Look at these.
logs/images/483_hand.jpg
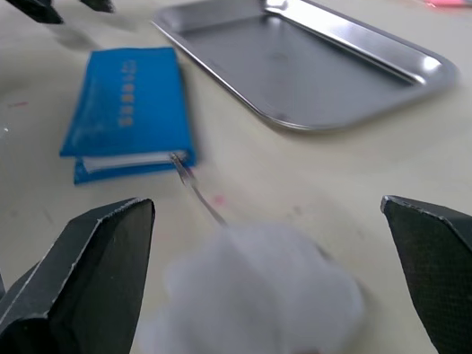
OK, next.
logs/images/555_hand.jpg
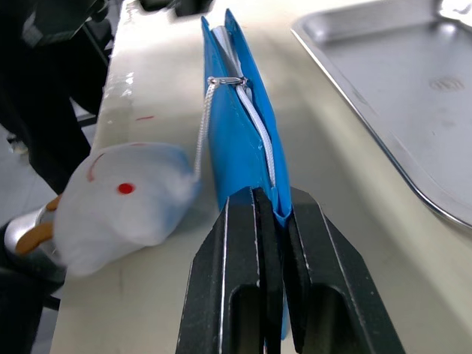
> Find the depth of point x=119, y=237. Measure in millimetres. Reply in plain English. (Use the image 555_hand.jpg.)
Point x=119, y=237 appears at a camera distance of 141 mm.
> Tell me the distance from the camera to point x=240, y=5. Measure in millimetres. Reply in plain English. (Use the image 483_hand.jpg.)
The distance between the lens and point x=240, y=5 is 470 mm.
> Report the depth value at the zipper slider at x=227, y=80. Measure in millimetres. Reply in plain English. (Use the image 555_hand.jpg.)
The distance from the camera to the zipper slider at x=227, y=80 is 135 mm.
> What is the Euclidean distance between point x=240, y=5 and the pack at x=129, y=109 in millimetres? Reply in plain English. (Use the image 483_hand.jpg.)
The distance separating point x=240, y=5 and the pack at x=129, y=109 is roughly 281 mm.
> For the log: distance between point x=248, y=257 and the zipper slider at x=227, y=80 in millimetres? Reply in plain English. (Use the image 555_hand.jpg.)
Going straight from point x=248, y=257 to the zipper slider at x=227, y=80 covers 96 mm.
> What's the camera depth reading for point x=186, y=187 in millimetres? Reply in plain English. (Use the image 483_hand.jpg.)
The z-distance from the camera to point x=186, y=187 is 238 mm.
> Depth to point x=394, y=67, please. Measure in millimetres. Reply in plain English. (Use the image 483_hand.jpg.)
The z-distance from the camera to point x=394, y=67 is 374 mm.
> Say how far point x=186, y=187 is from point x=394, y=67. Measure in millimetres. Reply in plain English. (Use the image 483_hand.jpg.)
Point x=394, y=67 lies at a distance from point x=186, y=187 of about 273 mm.
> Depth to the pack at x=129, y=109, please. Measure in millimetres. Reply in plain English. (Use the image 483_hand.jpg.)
The distance between the camera and the pack at x=129, y=109 comes out to 270 mm.
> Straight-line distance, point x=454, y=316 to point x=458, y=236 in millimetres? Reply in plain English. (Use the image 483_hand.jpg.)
The distance from point x=454, y=316 to point x=458, y=236 is 16 mm.
